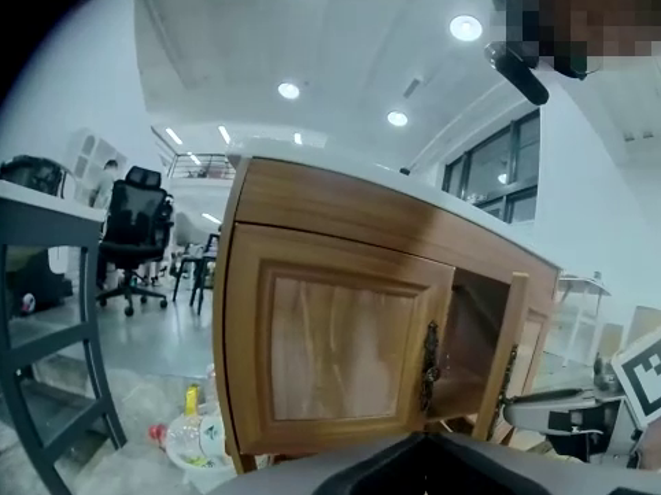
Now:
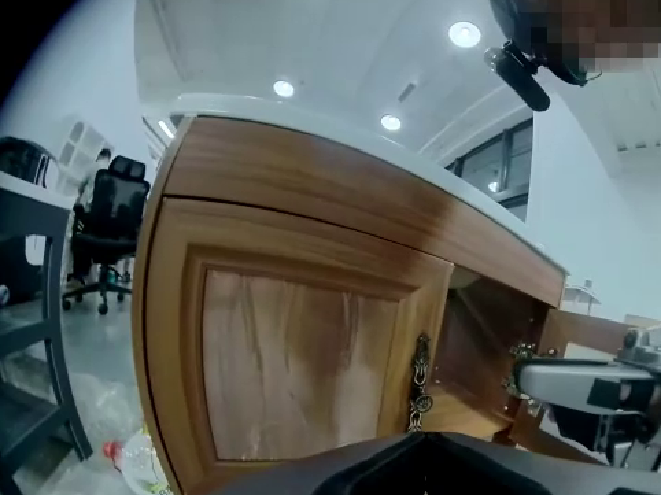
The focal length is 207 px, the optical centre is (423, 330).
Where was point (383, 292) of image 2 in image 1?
[402, 291]
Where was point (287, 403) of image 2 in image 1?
[331, 376]
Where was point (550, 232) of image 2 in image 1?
[559, 224]
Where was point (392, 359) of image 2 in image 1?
[410, 343]
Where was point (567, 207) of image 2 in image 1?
[575, 198]
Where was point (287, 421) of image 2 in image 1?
[330, 390]
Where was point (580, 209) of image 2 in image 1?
[589, 200]
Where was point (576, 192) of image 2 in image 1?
[584, 183]
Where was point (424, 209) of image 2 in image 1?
[431, 226]
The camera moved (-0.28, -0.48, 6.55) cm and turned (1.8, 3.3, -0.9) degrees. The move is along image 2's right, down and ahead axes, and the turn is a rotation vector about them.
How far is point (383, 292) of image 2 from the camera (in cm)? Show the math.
In image 1: (402, 291)
Lens distortion: small
With the camera's turn undone = (402, 291) rotated by (-1.8, -3.3, 0.9) degrees = (391, 297)
Disparity in x = 391 - 383 = 8 px, too small to triangulate
Estimated depth ~ 18.7 cm
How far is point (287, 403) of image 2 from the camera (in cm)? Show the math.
In image 1: (331, 376)
Lens distortion: too large to triangulate
Estimated depth ~ 16.2 cm
